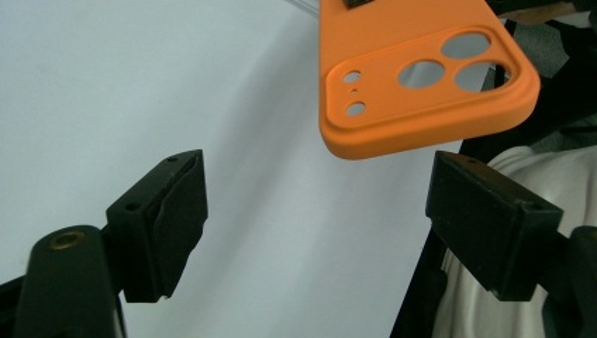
camera-to-point at <71, 241> distance: 0.066 meters
real distance the point at <283, 176> to the point at <169, 73>: 0.135 meters
the point at <169, 73> distance from viewpoint: 0.266 meters
